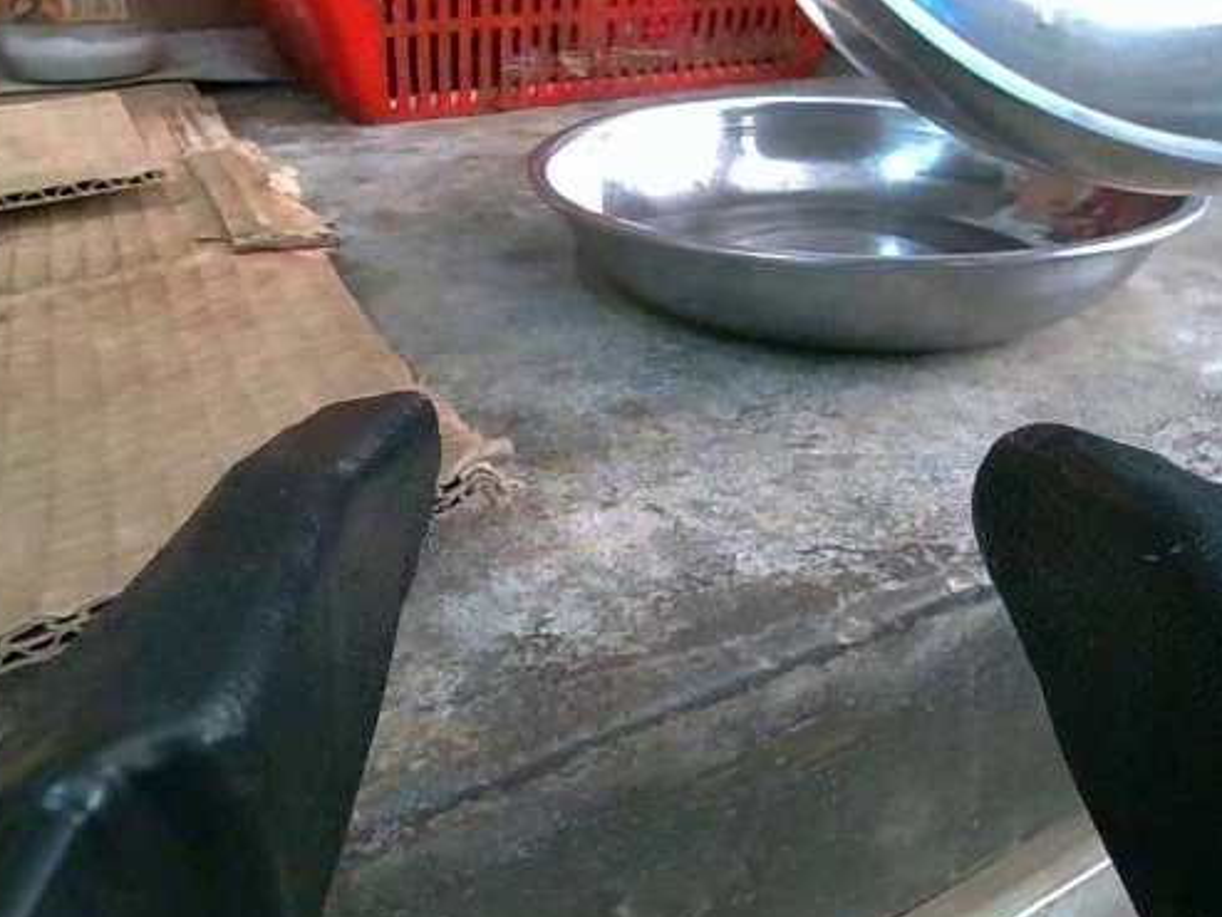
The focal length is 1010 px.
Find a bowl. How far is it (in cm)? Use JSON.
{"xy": [804, 219], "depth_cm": 29.8}
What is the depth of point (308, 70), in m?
0.47
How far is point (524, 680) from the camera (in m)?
0.13
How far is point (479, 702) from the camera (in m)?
0.13
